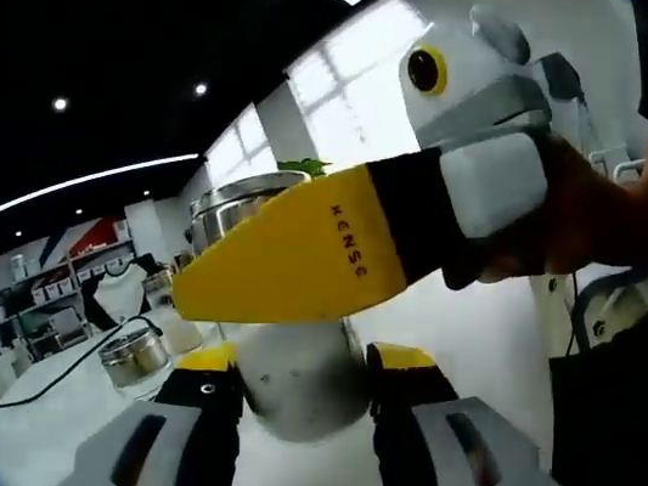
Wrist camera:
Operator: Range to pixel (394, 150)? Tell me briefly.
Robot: It's roughly 2.23 m from the lens.
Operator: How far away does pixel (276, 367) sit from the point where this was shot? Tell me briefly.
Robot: 0.08 m or so.
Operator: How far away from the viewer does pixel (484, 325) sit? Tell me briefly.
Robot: It's 0.15 m away.
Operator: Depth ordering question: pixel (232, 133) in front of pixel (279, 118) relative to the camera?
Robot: No
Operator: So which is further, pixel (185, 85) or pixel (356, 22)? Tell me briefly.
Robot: Pixel (185, 85) is further away.
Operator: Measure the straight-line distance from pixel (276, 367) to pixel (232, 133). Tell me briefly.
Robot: Roughly 3.97 m.
